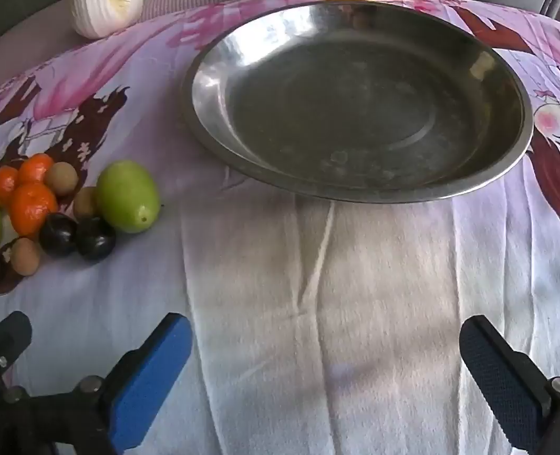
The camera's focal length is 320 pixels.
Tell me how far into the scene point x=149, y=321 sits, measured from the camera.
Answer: 15.3 cm
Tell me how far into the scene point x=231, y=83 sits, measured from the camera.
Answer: 22.9 cm
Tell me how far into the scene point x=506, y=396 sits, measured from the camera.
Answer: 5.9 cm
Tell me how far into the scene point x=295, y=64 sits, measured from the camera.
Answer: 24.5 cm
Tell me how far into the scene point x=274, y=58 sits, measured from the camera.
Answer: 25.0 cm
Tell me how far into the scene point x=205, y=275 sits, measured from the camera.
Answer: 16.2 cm
